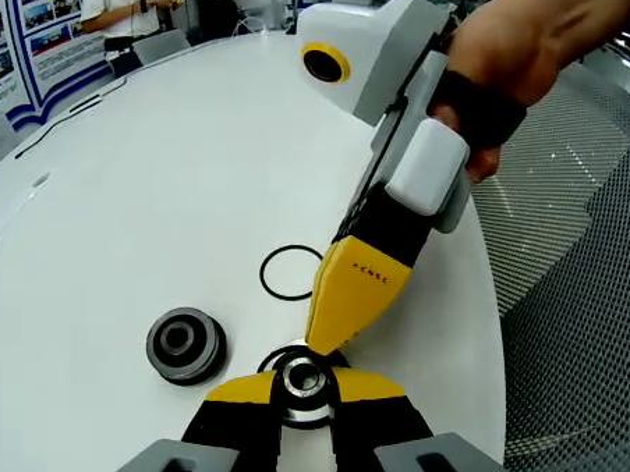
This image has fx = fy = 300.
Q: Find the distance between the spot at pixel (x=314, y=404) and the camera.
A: 11.5 cm.
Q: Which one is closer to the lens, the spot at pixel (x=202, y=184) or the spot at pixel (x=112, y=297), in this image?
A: The spot at pixel (x=112, y=297).
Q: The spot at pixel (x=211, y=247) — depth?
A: 20.5 cm.
